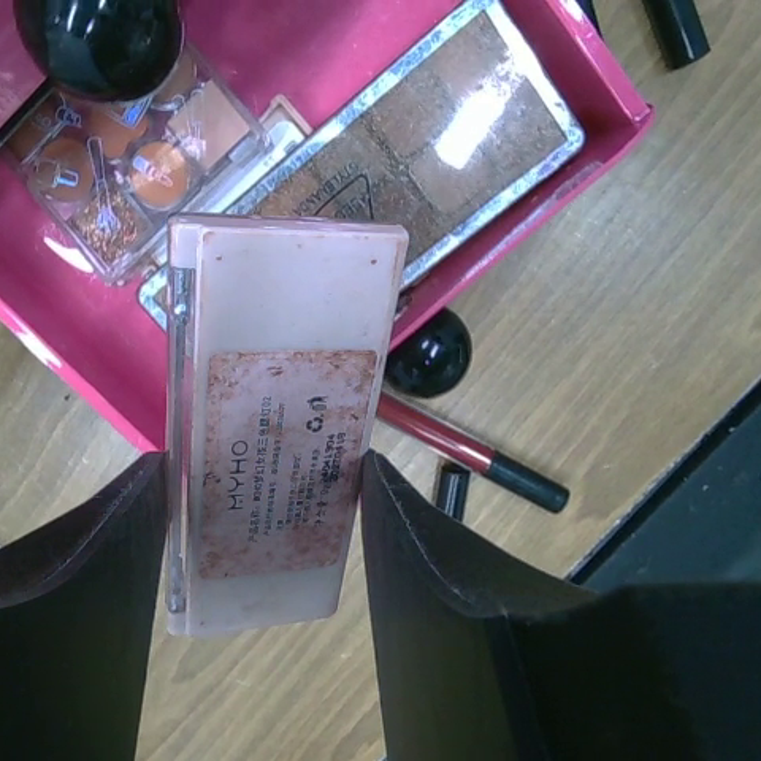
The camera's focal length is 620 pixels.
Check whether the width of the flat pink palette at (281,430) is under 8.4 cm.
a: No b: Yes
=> b: Yes
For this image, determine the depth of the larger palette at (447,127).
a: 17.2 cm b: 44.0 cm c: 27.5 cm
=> a: 17.2 cm
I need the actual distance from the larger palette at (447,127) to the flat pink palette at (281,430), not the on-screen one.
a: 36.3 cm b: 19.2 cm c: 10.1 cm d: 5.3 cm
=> c: 10.1 cm
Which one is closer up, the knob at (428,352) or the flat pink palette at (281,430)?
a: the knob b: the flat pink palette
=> b: the flat pink palette
